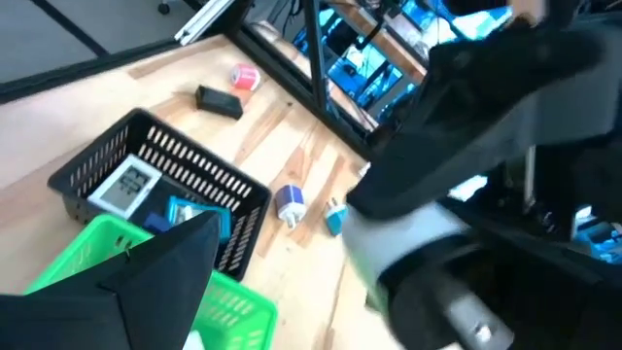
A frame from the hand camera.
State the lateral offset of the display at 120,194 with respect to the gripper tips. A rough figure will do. Left 0.18 m
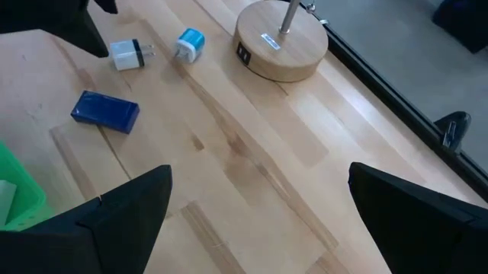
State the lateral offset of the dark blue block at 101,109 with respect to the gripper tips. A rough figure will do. Left 0.17 m
